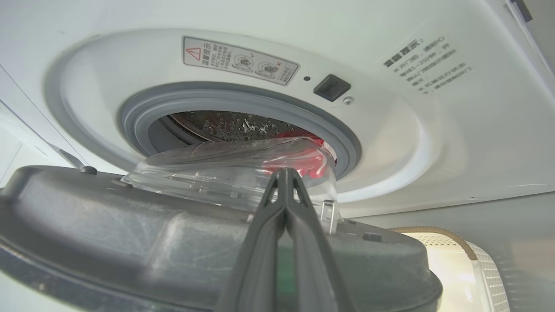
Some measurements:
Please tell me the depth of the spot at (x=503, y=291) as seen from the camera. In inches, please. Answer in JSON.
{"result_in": 12.5}
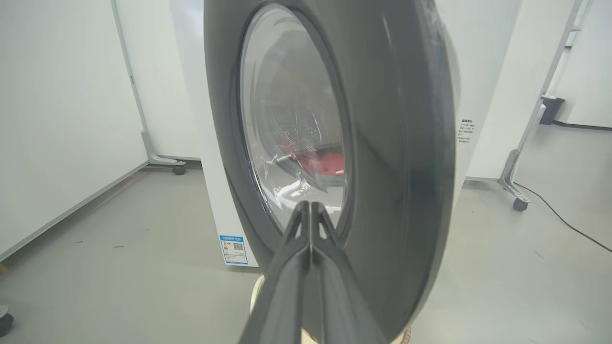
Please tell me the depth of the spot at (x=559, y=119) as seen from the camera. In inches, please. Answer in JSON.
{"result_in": 85.8}
